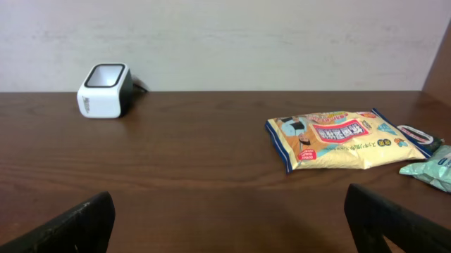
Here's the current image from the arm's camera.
Input: Given the gripper's current pointing direction, how far ahead of the fingertips is the pale green packet at [431, 171], in mm? No need to be exact. Return JSON.
Output: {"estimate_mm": 192}
Input: Which side would I find the pale green packet at [431, 171] on relative to my fingers, left or right? Return JSON.
Output: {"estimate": "right"}
Input: Let me know if the white barcode scanner at [106, 91] or the yellow snack packet at [347, 140] is nearer to the fingertips. Return JSON.
Output: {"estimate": "yellow snack packet"}
